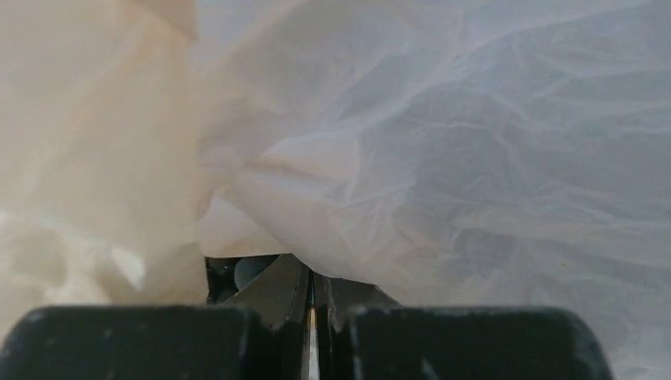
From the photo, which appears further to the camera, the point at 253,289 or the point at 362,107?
the point at 362,107

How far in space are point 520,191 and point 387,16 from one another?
0.085m

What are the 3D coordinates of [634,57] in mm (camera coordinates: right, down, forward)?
(101, -45, 140)

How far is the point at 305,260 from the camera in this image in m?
0.107

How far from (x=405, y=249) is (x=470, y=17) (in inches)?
3.70

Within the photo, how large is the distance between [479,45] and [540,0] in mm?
25

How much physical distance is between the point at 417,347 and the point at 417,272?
5.57 inches

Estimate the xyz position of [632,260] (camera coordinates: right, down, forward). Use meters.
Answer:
(0.102, 0.024, 0.144)

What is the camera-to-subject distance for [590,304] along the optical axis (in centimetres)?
14.9

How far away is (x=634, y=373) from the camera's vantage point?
14.4cm

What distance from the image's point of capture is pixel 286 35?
0.165 m

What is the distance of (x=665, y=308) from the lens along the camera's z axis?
0.140 metres

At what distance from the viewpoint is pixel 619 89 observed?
0.470 ft

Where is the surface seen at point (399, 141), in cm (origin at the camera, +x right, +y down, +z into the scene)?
(2.5, -1.9, 16.2)

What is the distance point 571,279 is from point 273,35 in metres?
0.147

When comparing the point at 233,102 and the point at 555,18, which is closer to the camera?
the point at 555,18

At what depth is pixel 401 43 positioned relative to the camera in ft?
0.532

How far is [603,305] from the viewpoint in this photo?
5.82 inches

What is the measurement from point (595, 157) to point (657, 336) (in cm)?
6.3

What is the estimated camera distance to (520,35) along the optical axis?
15.0cm

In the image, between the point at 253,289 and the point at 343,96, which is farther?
the point at 343,96
